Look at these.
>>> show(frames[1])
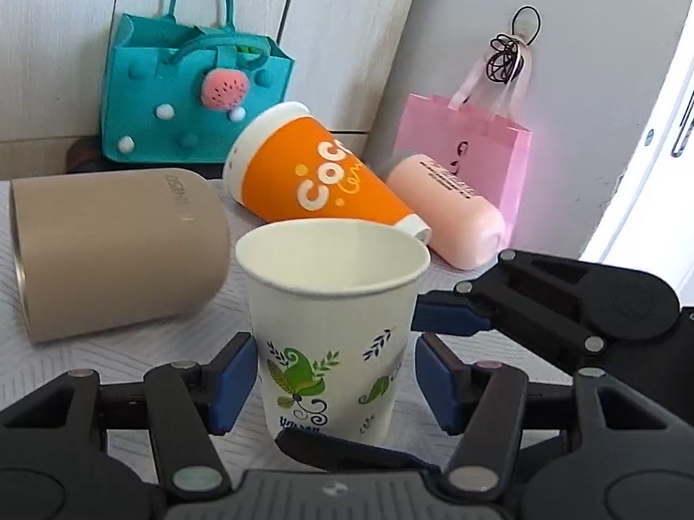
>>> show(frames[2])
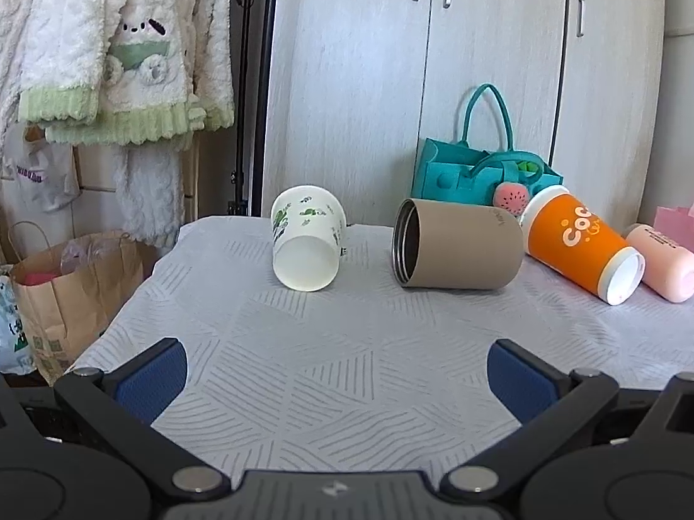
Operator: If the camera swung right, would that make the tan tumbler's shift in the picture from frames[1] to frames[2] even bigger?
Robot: No
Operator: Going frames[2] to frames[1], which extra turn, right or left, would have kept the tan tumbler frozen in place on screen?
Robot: Left
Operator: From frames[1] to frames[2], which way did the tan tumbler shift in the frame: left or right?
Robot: Right
